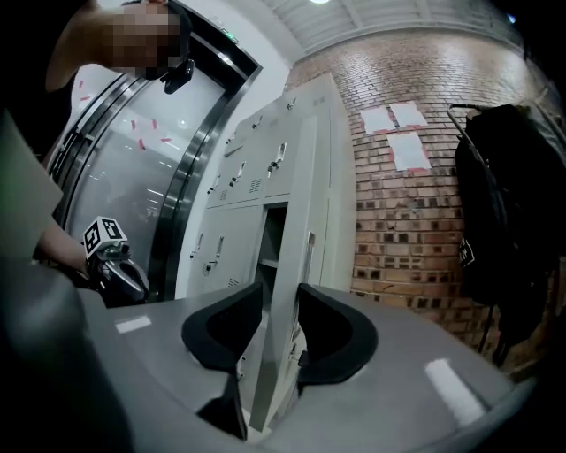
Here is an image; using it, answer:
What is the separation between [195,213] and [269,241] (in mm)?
646

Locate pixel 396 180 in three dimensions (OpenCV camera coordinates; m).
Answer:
(0.644, -0.243, 0.605)

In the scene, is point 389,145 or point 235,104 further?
point 235,104

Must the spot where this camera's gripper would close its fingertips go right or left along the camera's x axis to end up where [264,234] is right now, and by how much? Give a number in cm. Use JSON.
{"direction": "left", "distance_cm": 6.7}

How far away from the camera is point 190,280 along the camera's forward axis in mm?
748

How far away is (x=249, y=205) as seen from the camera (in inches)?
23.19

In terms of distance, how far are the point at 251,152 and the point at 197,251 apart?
2.335ft

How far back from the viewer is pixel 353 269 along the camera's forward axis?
63.8 centimetres

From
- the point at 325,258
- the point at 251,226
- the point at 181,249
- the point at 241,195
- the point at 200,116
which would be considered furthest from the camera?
the point at 200,116

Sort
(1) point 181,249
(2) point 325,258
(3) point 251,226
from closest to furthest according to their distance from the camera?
(2) point 325,258, (3) point 251,226, (1) point 181,249

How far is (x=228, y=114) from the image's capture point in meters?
1.02

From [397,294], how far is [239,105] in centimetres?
196.2

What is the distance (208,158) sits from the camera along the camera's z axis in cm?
91.1

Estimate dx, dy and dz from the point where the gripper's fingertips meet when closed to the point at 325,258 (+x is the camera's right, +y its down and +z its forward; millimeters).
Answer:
(118, 38, 225)

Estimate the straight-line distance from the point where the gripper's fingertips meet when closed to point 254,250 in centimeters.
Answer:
40.8

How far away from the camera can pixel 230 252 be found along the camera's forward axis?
0.58m

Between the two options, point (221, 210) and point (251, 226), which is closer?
point (251, 226)

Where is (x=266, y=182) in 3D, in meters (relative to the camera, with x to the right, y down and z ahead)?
(-0.072, -0.180, 0.569)

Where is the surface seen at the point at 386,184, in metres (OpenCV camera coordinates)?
(0.589, -0.225, 0.639)

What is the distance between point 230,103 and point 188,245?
4.574 feet

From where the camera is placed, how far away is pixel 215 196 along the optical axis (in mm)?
834

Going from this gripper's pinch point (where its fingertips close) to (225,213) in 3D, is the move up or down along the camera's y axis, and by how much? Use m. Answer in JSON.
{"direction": "up", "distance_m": 0.108}

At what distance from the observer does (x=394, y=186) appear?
607 millimetres

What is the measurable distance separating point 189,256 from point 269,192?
724mm

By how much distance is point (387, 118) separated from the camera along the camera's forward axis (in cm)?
68.7

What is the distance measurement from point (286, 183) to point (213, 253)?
1.701ft

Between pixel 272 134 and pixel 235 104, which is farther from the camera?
pixel 235 104
